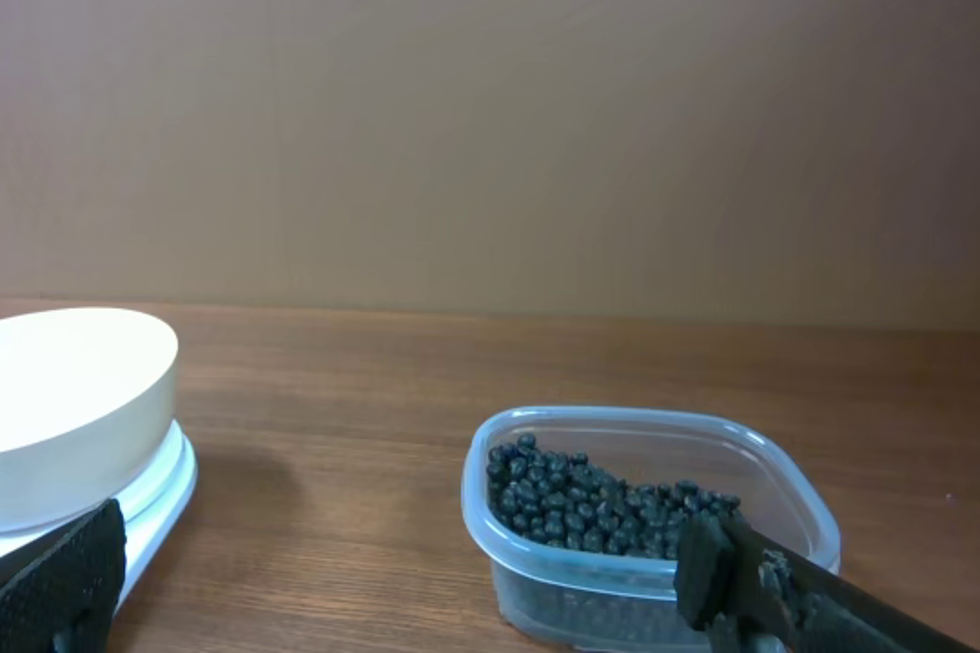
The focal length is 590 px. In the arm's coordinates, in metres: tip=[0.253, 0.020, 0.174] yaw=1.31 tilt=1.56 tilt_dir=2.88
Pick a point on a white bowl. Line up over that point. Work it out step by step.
White bowl: pixel (4, 425)
Spot straight below the gripper: below the image
Offset right in the image ≈ -0.261 m
Offset up in the image ≈ 0.234 m
Image right, in the arm's axes = (cos(yaw), sin(yaw)) = (cos(1.31), sin(1.31)) = (0.258, 0.966)
Image up, in the arm's axes = (-sin(yaw), cos(yaw)) = (-0.966, 0.258)
Move = offset right × image right + offset up × image up = -0.261 × (0.258, 0.966) + 0.234 × (-0.966, 0.258) = (-0.293, -0.192) m
Goal = tip + move = (0.253, 0.020) + (-0.293, -0.192) = (-0.040, -0.172) m
Length of the move = √((-0.293)² + (-0.192)²) = 0.350 m
Lined up before moving (within 0.02 m)? 0.350 ≥ 0.02, so no
